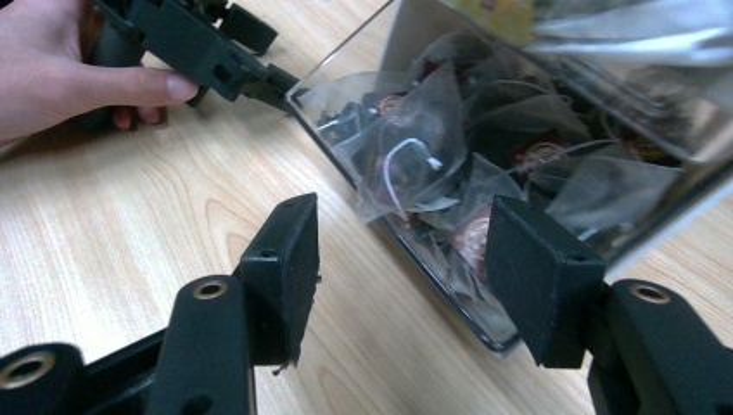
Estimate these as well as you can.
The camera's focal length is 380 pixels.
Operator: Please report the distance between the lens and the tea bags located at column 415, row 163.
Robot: 12.9 cm
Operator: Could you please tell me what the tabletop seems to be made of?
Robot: It seems to be made of light-coloured wood or a wood-look material.
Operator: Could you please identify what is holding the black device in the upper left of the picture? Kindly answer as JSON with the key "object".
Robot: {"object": "human hand"}
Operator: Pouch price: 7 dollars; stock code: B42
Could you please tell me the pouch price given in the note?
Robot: 7 dollars
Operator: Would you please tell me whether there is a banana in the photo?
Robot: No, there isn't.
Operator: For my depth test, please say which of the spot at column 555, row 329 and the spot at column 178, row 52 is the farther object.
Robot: The spot at column 178, row 52
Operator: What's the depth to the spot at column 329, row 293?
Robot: 19.2 cm
